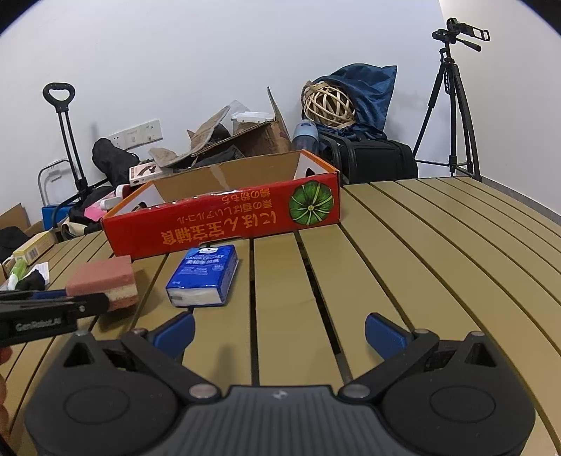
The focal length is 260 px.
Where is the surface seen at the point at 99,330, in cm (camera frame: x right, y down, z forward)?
(-18.5, 7.8, 21.0)

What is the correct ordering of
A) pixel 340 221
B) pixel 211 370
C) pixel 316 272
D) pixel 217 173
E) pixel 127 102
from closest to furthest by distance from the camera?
pixel 211 370
pixel 316 272
pixel 340 221
pixel 217 173
pixel 127 102

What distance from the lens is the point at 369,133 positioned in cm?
78.2

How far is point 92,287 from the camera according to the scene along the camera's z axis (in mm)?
183

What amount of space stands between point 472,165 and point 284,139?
867 millimetres

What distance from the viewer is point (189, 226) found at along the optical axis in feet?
1.041

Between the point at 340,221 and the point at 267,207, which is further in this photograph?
the point at 340,221

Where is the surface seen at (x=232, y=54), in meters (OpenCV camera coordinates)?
(-0.188, -0.776, 0.788)

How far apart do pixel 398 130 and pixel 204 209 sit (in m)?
1.060

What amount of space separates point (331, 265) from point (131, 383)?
22.8 centimetres

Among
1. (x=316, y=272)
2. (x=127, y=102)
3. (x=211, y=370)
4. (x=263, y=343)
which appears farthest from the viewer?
(x=127, y=102)

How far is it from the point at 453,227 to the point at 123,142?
3.849 feet

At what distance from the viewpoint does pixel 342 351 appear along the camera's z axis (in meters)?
0.173

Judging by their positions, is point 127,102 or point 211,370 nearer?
point 211,370

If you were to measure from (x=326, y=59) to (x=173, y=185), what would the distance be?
0.827m

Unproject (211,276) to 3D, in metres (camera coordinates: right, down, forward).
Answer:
(-0.061, 0.021, 0.226)

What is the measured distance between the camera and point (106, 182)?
2.787 ft

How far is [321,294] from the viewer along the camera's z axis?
0.760ft

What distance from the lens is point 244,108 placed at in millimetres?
803

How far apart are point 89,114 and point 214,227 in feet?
3.520

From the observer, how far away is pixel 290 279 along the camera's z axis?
0.837 feet

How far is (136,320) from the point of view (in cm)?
22.1

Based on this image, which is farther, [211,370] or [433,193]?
[433,193]
